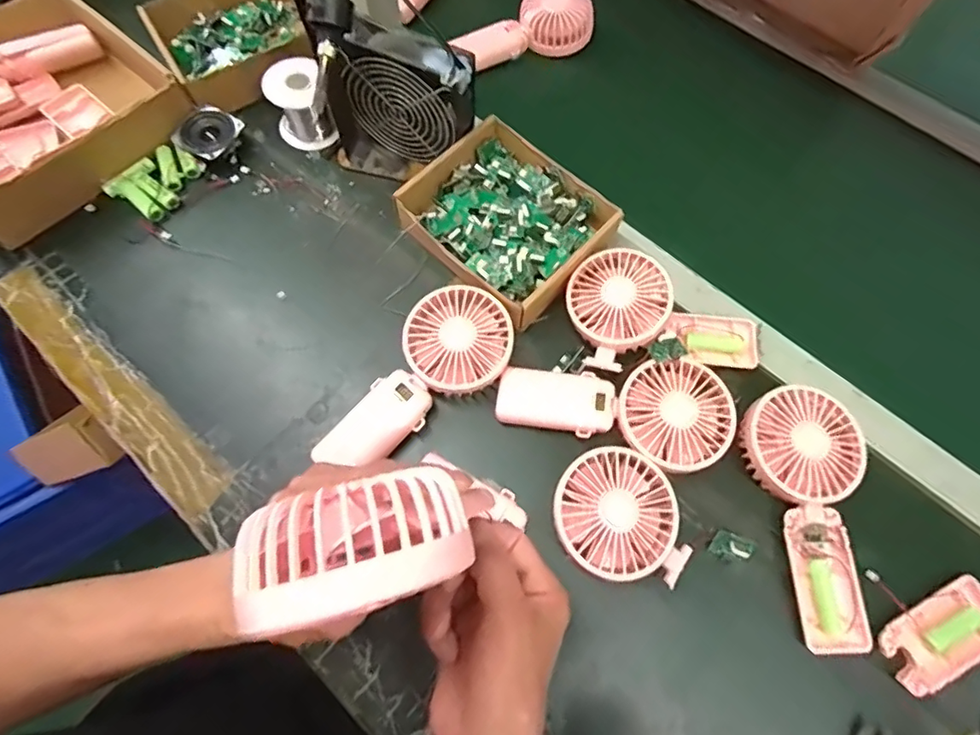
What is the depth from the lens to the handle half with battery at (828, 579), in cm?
40.8
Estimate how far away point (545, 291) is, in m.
0.488
